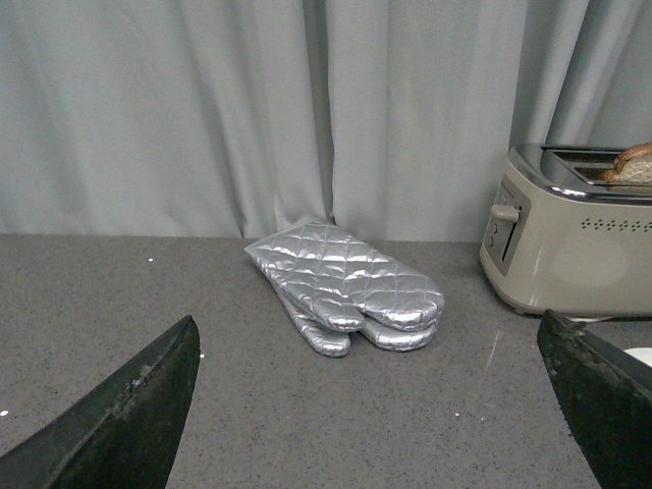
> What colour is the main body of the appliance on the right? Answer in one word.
Cream
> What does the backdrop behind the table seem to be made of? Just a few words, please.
Draped fabric, like a curtain
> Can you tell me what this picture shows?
A pair of quilted silver oven mitts lies on a speckled grey surface near a toaster with bread in it, with a pale curtain behind and two dark gripper fingers in the foreground.
> Measure the toaster at (571, 255) to the bread at (634, 164), straight line. Give it in inches.
4.9 inches
